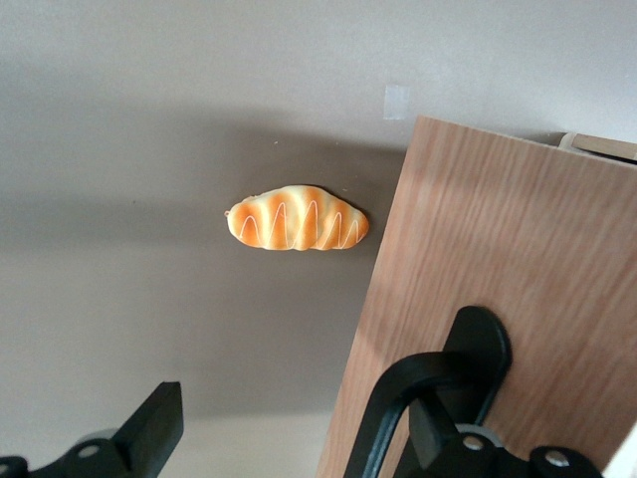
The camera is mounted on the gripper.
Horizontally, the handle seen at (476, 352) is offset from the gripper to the right.
